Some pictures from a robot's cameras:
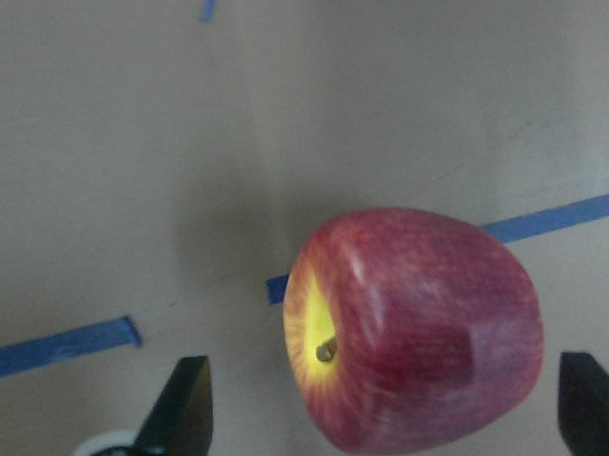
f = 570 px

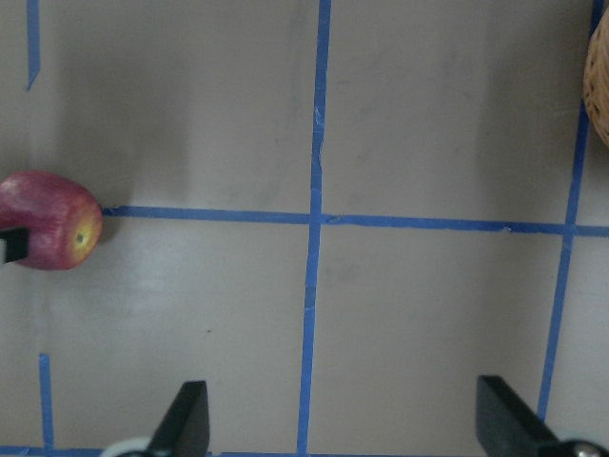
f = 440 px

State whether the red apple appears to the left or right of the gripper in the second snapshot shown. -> left
